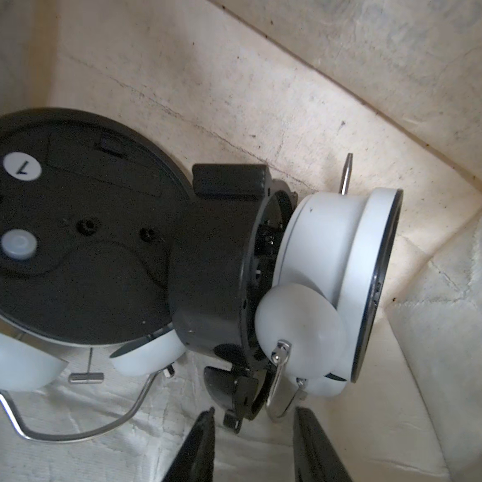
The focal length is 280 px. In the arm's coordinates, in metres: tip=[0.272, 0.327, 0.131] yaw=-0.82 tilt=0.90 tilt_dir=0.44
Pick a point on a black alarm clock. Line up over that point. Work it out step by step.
Black alarm clock: at (215, 257)
Spot straight below the gripper: (225, 407)
Error right in the image ~ -0.016 m
Error up in the image ~ 0.059 m
Image right, in the arm's axes = (cos(yaw), sin(yaw)) = (cos(-0.82), sin(-0.82)) = (0.682, -0.731)
Image up, in the arm's axes = (-sin(yaw), cos(yaw)) = (0.731, 0.682)
Move = error right * image right + error up * image up = -0.016 * (0.682, -0.731) + 0.059 * (0.731, 0.682) = (0.032, 0.052) m
Target = tip + move = (0.272, 0.327) + (0.032, 0.052) = (0.304, 0.379) m
Length of the move = sqrt(0.032**2 + 0.052**2) = 0.061 m
Lined up to begin with (within 0.02 m)? 0.061 >= 0.02, so no
